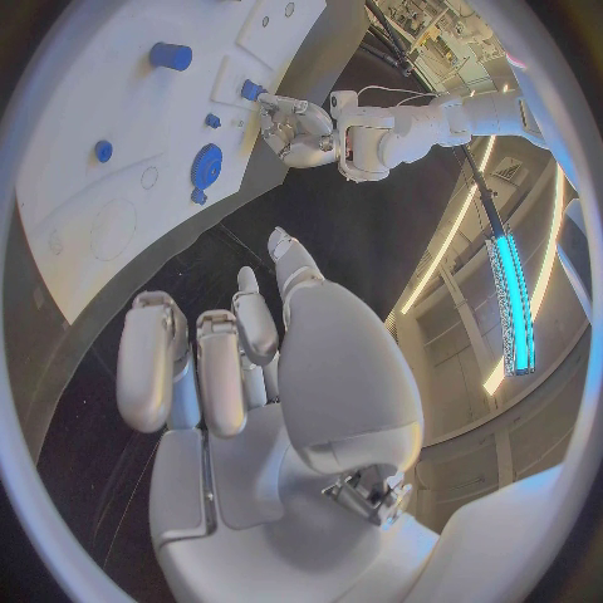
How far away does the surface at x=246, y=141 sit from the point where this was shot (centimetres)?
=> 27.4 centimetres
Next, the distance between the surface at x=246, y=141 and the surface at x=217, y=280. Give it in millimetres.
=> 527 millimetres
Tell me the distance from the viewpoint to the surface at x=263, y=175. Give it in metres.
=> 0.467 metres
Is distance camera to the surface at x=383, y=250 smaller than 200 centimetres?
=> yep
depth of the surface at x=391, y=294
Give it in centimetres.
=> 118.4 centimetres
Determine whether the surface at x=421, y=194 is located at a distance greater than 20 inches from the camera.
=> yep
